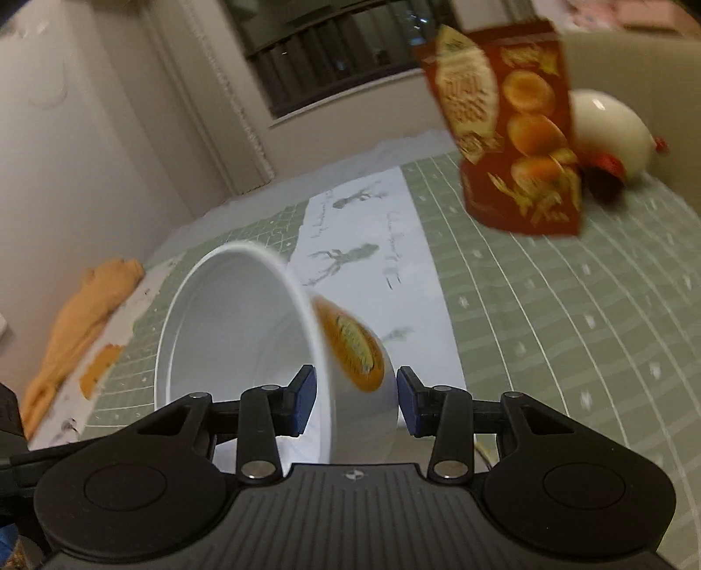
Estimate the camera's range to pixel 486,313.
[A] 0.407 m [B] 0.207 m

A

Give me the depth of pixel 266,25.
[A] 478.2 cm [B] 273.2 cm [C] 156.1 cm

C

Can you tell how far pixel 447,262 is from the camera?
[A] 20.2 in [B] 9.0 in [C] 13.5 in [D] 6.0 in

A

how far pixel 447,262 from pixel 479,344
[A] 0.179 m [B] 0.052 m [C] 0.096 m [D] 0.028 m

A

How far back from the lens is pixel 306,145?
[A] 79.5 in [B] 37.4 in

A

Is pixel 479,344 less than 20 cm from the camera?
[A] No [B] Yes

A

